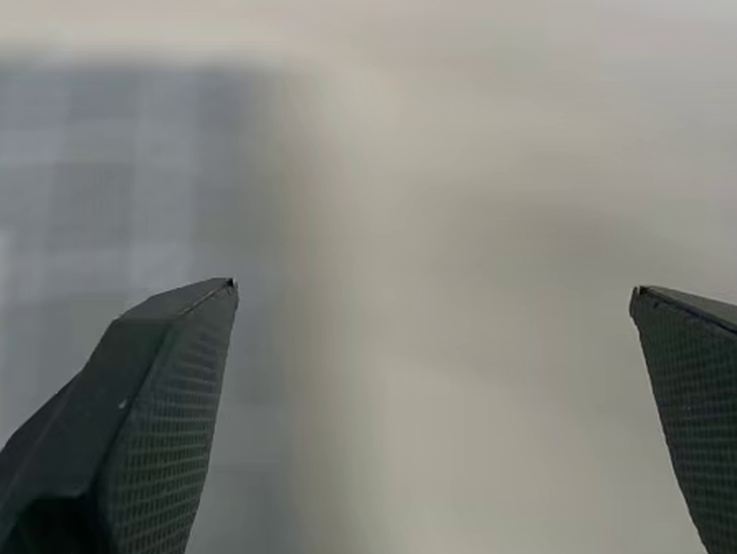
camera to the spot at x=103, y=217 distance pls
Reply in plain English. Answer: Depth: 21 centimeters.
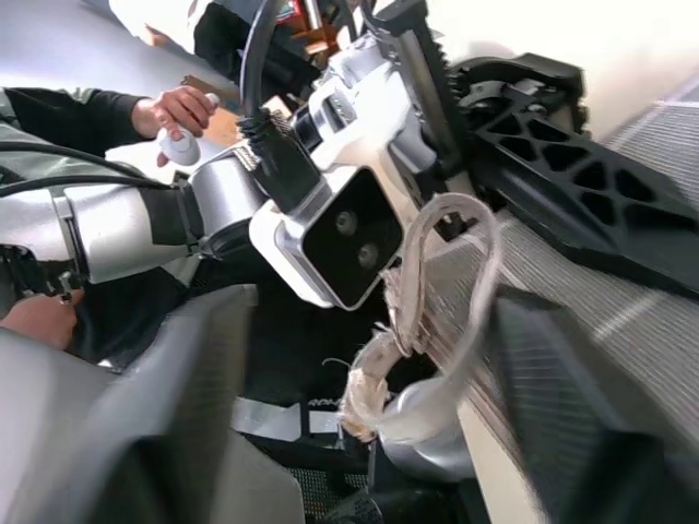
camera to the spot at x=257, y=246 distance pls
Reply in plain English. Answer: Depth: 15 centimeters.
